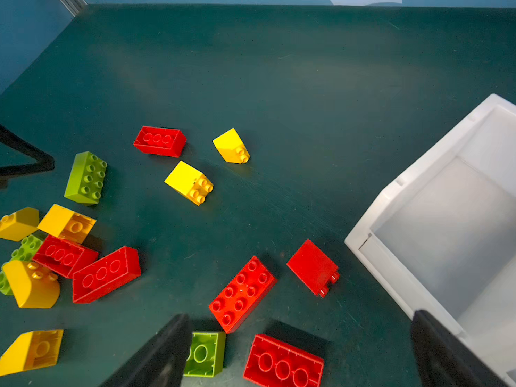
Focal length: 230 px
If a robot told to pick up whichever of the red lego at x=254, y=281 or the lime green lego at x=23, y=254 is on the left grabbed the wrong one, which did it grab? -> the red lego
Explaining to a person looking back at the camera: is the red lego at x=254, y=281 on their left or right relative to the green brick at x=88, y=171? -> left
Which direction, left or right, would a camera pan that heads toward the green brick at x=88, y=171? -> left
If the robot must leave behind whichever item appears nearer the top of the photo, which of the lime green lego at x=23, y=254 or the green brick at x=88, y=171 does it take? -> the lime green lego
